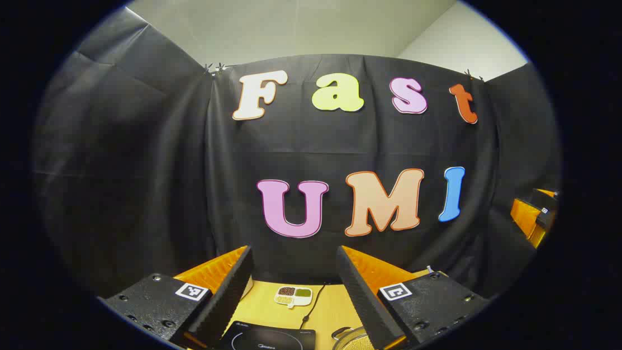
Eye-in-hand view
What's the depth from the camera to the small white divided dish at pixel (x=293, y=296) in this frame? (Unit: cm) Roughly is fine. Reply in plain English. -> About 60 centimeters from the camera.
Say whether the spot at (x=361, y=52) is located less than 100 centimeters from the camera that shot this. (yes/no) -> No
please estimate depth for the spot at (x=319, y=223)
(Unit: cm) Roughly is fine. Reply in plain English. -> Somewhere near 70 centimeters.
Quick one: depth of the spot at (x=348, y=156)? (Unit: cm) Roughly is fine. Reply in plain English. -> It's about 71 centimeters away.
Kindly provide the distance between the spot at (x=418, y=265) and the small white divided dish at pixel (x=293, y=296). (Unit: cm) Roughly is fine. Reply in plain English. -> It's about 58 centimeters.
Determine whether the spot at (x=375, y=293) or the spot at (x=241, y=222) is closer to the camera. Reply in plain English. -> The spot at (x=375, y=293) sits closer.
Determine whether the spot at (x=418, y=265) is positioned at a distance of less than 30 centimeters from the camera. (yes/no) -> No
